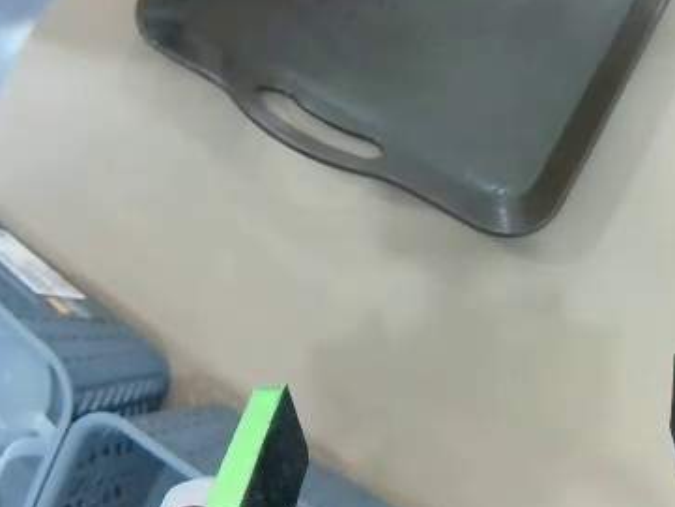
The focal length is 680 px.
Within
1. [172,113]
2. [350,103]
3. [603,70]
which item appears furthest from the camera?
[172,113]

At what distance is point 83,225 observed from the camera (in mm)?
433

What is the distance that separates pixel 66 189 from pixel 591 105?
0.338 metres

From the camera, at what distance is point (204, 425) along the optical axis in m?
0.346

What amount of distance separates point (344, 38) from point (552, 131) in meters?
0.136

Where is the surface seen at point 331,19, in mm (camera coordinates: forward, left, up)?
(399, 5, 142)

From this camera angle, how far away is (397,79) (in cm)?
38.8

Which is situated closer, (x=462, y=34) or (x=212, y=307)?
(x=462, y=34)

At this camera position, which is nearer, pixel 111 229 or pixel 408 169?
pixel 408 169

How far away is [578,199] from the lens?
14.45 inches

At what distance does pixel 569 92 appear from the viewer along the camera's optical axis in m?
0.366

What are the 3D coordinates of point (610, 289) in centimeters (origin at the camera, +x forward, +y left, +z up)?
(36.1, -15.3, -2.2)

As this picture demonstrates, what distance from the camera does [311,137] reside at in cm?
36.6

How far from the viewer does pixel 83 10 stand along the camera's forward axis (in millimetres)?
442

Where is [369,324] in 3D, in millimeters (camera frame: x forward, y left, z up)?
(389, -18, -41)

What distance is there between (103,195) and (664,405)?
14.56 inches

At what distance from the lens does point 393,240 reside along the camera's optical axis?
1.275 ft

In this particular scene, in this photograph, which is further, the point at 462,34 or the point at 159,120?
the point at 159,120

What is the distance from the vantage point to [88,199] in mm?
432

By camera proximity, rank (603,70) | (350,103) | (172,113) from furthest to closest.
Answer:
(172,113) → (350,103) → (603,70)

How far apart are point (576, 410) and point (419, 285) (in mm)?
115

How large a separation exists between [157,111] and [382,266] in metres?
0.177

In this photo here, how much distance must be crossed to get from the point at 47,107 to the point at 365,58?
22.8cm
